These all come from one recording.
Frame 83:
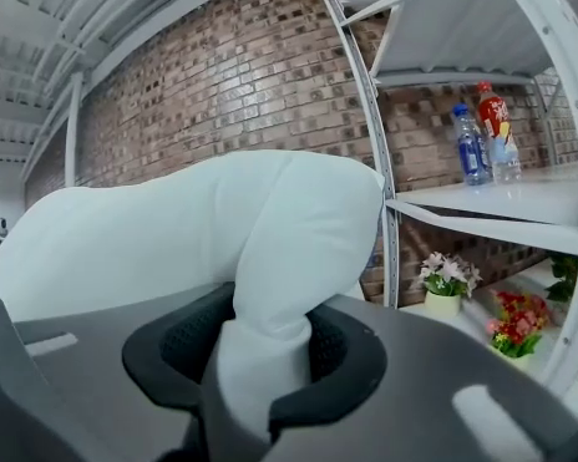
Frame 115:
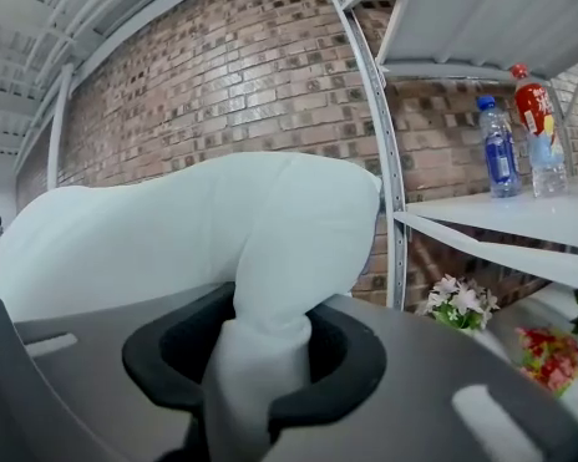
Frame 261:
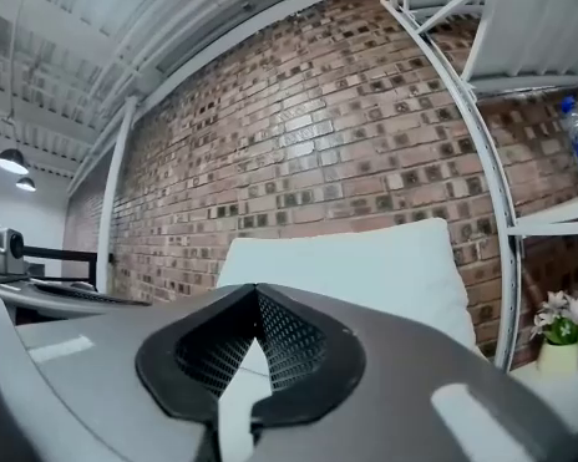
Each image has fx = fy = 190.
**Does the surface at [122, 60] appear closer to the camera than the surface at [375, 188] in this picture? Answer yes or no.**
No

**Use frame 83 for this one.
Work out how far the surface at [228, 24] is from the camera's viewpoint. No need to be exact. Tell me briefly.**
Maybe 59 centimetres.

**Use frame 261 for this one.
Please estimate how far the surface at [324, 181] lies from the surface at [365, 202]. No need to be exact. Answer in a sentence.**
It comes to 15 centimetres.

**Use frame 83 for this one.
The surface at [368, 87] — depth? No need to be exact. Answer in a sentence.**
The depth is 51 centimetres.

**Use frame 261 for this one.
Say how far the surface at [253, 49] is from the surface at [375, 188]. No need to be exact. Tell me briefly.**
Straight line: 108 centimetres.

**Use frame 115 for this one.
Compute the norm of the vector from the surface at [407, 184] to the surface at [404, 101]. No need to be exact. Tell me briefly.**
roughly 27 centimetres

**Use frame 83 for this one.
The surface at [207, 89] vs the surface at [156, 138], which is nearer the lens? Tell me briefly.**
the surface at [207, 89]

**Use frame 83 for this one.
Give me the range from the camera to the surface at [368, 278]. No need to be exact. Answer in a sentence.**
That's 74 centimetres.

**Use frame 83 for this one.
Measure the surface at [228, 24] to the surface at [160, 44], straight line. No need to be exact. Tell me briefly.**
Just about 57 centimetres.

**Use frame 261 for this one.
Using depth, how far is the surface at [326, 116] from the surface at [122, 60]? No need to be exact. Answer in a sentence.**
I get 183 centimetres.

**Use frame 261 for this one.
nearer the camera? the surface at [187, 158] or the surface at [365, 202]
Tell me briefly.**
The surface at [365, 202].

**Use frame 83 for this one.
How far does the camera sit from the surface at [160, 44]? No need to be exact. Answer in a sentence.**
Its depth is about 67 centimetres.

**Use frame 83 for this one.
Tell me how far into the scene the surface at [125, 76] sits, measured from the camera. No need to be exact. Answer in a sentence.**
The depth is 77 centimetres.

